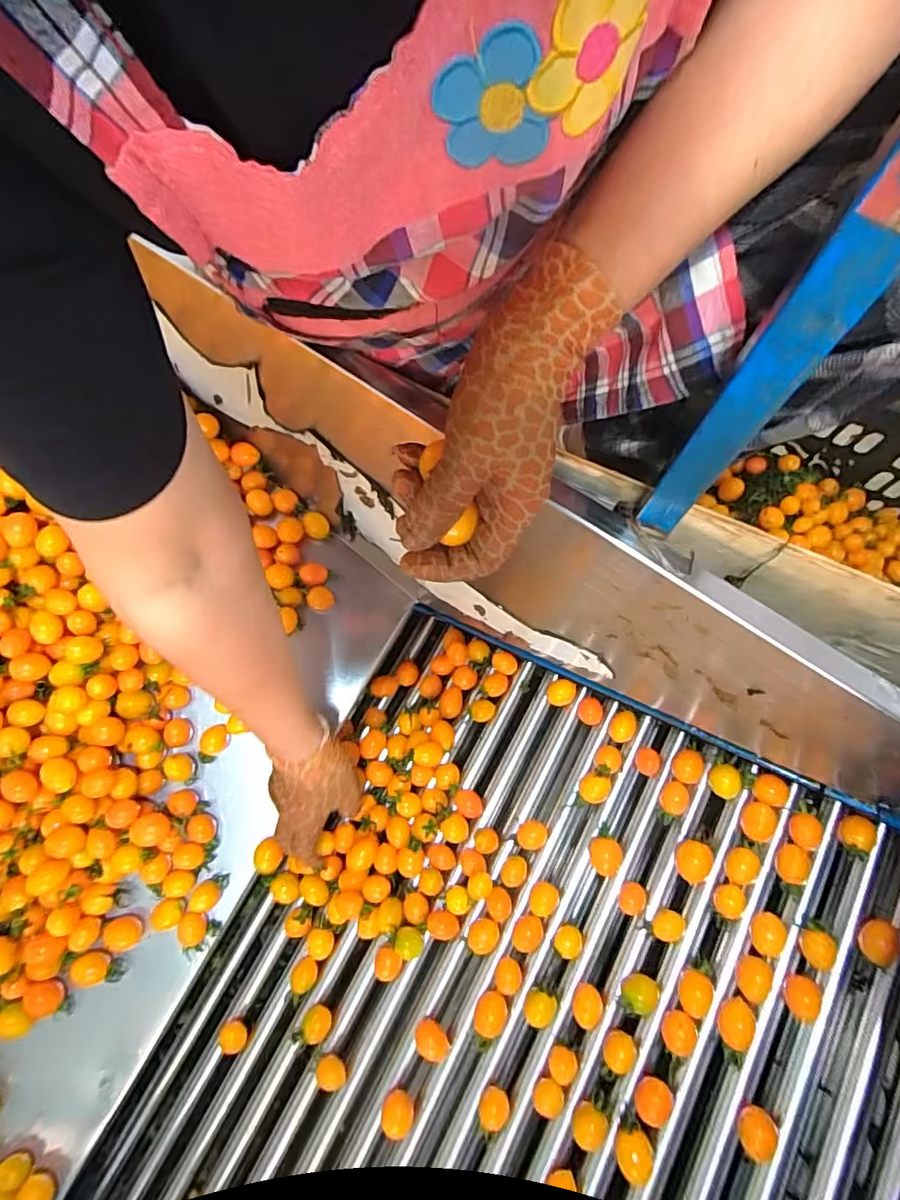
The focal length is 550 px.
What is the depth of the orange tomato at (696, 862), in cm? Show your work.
Endpoints: (693, 839), (693, 886)
True size ≈ 3.9 cm
Size in the image = 886 − 839 = 47 px
Depth = focal length × true size / size in the image = 550 × 3.9 / 47 = 45.6 cm
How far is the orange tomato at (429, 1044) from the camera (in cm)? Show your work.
Endpoints: (432, 1019), (432, 1064)
True size ≈ 3.8 cm
Size in the image = 1064 − 1019 = 45 px
Depth = focal length × true size / size in the image = 550 × 3.8 / 45 = 46.4 cm
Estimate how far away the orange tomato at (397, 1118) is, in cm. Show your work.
Endpoints: (401, 1089), (392, 1141)
True size ≈ 4.3 cm
Size in the image = √((401 − 392)² + (1141 − 1089)²) = 53 px
Depth = focal length × true size / size in the image = 550 × 4.3 / 53 = 44.6 cm
